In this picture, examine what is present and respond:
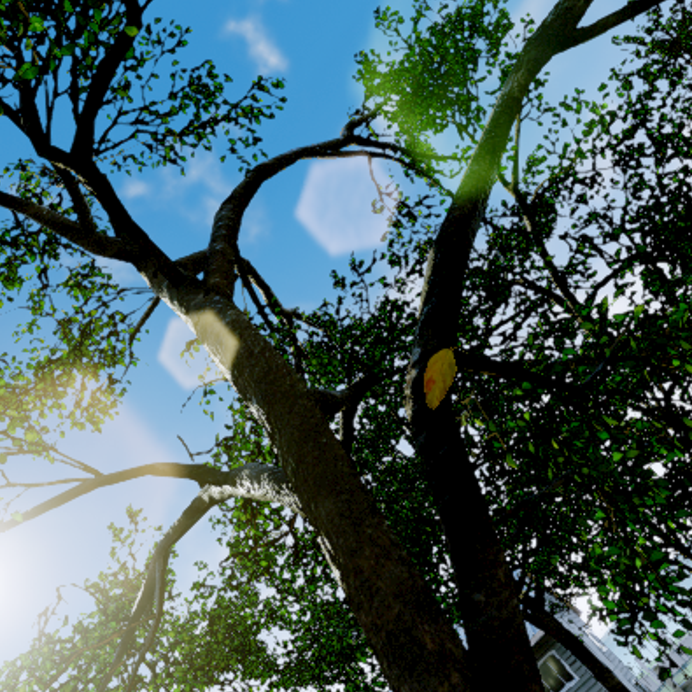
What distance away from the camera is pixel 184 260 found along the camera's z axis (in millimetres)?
5585

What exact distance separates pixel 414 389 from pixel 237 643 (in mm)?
18784

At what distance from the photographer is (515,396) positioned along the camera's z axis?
17.1ft

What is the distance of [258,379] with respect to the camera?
325cm

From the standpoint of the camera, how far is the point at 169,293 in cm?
442

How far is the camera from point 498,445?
4.77 meters

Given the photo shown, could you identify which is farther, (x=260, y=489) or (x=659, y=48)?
(x=659, y=48)

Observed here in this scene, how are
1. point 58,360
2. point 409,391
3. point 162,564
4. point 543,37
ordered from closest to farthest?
point 409,391 < point 543,37 < point 162,564 < point 58,360

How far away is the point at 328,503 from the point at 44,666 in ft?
26.6

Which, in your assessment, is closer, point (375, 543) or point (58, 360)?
point (375, 543)

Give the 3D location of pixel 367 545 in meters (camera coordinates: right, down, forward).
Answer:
(0.07, 0.89, 2.70)

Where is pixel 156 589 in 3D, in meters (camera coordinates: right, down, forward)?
(-2.11, 2.66, 6.22)

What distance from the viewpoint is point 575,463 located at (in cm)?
474

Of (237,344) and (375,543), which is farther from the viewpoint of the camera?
(237,344)

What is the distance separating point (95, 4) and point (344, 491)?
2.97 metres

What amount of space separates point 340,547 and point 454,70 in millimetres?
9056

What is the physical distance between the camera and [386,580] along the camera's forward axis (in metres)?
2.62

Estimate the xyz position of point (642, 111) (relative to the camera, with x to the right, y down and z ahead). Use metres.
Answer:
(4.13, -3.37, 8.38)

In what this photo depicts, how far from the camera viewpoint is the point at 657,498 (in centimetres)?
523

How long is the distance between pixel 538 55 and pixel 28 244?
6.34 m

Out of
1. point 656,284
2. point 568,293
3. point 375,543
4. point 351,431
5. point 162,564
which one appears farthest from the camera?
point 568,293

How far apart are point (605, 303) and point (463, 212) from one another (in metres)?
2.53

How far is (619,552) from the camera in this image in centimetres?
485
